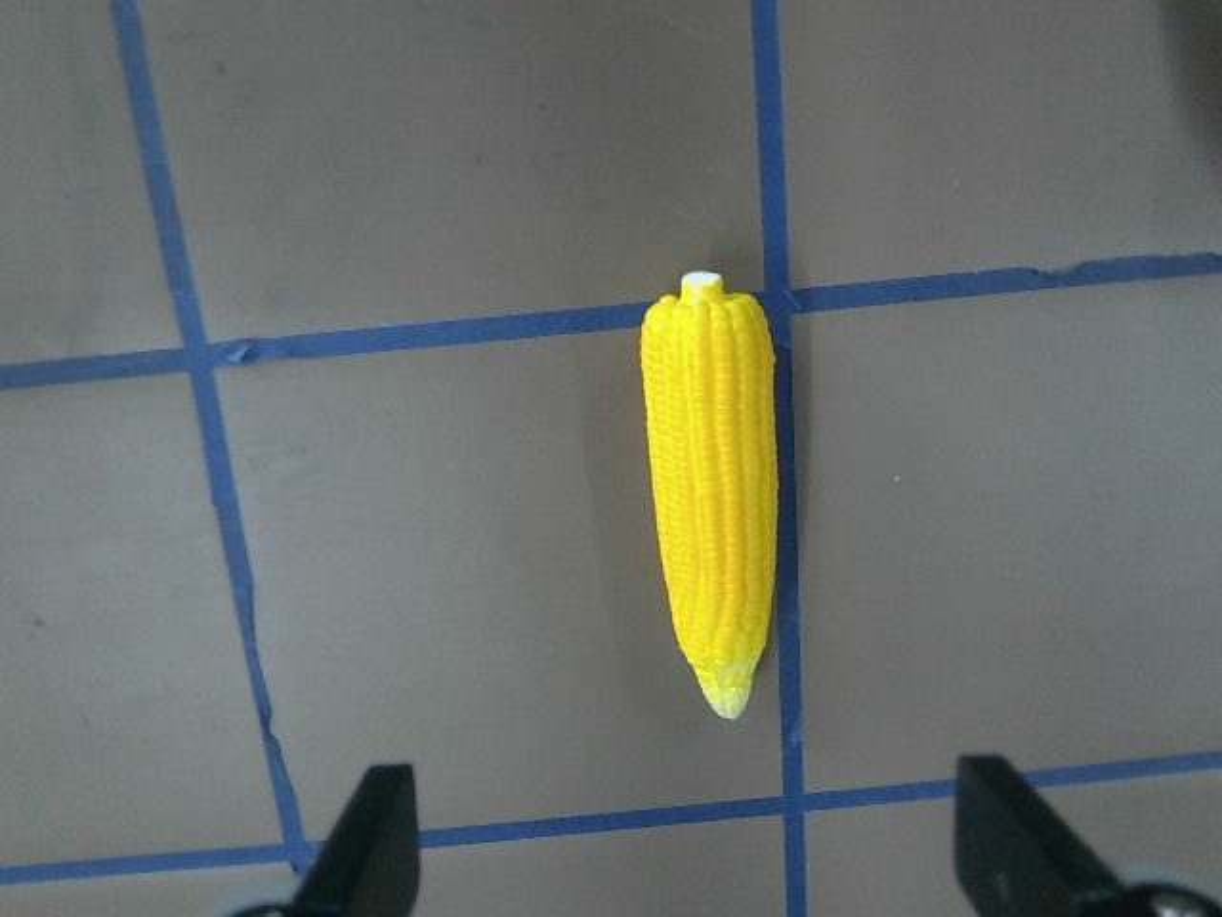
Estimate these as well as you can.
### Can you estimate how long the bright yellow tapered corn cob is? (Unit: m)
0.184 m

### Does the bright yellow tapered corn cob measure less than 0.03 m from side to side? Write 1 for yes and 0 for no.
0

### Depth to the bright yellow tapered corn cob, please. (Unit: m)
0.316 m

